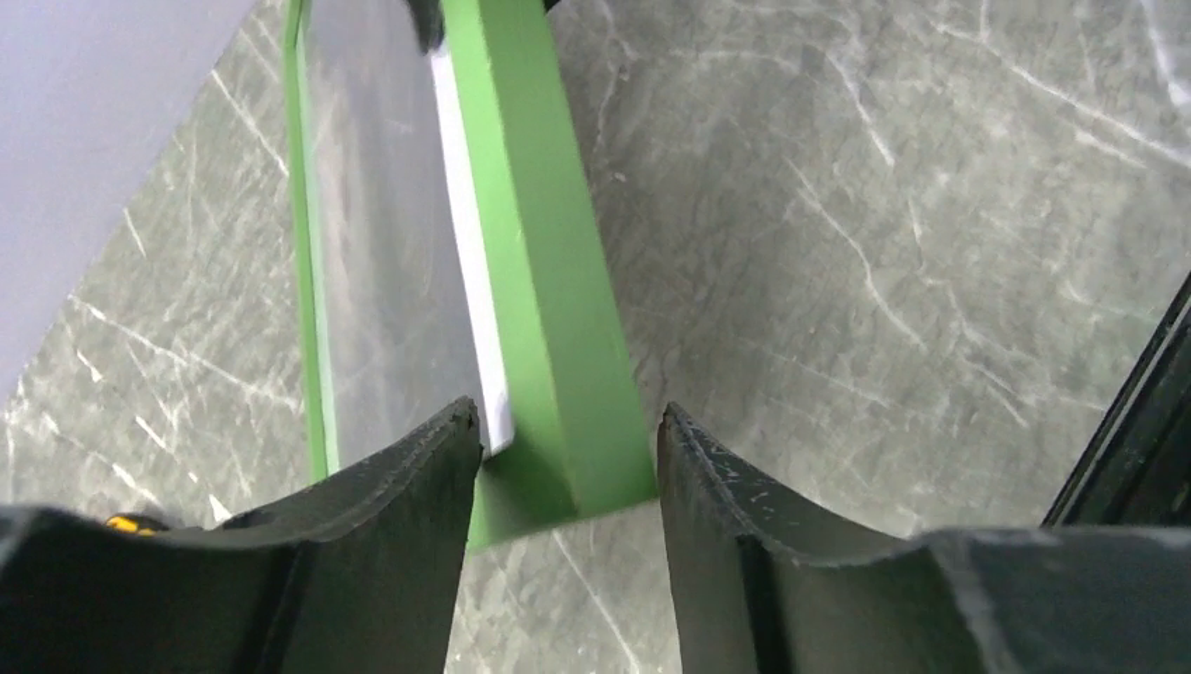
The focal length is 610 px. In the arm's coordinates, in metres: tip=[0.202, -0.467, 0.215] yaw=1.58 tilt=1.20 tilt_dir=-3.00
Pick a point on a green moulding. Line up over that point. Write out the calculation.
Green moulding: pixel (572, 473)
Where the gripper would land: (569, 411)
Error right in the picture ≈ 0.011 m
Error up in the picture ≈ -0.017 m
Picture right, in the arm's axes = (cos(yaw), sin(yaw)) = (cos(1.58), sin(1.58)) = (-0.009, 1.000)
Picture up, in the arm's axes = (-sin(yaw), cos(yaw)) = (-1.000, -0.009)
Move = error right × picture right + error up × picture up = 0.011 × (-0.009, 1.000) + (-0.017) × (-1.000, -0.009) = (0.017, 0.011) m
New position = tip + move = (0.202, -0.467) + (0.017, 0.011) = (0.219, -0.456) m
Length of the move = √(0.017² + 0.011²) = 0.02025 m
Already lined up (within 0.02 m)? 0.02025 ≥ 0.02, so no
